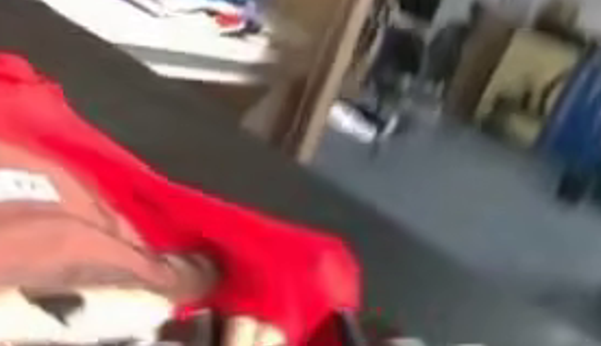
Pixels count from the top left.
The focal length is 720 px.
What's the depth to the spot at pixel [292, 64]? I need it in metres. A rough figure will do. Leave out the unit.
1.15
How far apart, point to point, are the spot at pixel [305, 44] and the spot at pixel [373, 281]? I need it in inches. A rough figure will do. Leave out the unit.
32
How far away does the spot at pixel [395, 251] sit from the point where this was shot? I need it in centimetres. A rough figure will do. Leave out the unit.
42
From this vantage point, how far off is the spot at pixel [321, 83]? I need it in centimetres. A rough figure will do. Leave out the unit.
119
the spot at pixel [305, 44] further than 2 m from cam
no
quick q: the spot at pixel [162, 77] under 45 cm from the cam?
no
